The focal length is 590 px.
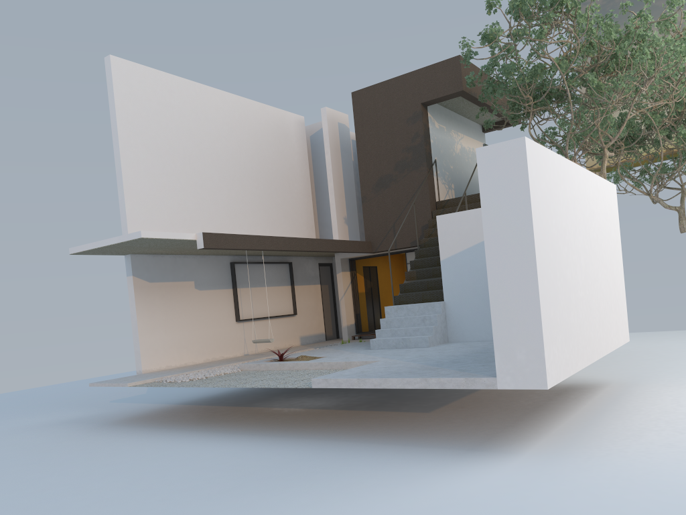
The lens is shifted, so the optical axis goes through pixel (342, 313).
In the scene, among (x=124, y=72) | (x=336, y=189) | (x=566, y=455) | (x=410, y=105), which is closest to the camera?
(x=566, y=455)

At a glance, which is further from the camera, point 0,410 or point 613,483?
point 0,410

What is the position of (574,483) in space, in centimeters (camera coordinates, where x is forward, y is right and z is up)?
(476, 186, -137)

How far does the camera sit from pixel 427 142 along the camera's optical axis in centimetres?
1295

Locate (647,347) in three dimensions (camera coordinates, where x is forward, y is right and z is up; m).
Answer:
(13.22, 6.81, -0.75)

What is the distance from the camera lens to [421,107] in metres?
12.8

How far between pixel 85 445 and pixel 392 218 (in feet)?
26.4

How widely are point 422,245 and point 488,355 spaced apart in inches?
188

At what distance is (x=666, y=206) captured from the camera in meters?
15.9

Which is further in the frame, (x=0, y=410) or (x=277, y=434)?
(x=0, y=410)

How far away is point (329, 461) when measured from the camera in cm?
617

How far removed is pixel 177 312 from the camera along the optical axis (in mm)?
11517

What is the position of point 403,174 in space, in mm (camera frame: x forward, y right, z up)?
(13151, 1348, 3098)

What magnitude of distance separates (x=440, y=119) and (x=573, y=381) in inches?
275

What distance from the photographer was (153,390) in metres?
14.0

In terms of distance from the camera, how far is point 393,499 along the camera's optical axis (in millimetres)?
4811

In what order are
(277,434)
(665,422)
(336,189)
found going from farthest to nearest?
(336,189) > (277,434) > (665,422)

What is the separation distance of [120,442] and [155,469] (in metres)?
1.92

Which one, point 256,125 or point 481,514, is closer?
point 481,514

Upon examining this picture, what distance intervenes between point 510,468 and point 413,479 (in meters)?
0.88

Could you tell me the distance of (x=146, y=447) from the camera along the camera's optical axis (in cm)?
770

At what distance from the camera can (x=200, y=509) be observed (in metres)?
5.02

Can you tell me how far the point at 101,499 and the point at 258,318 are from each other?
7788 mm
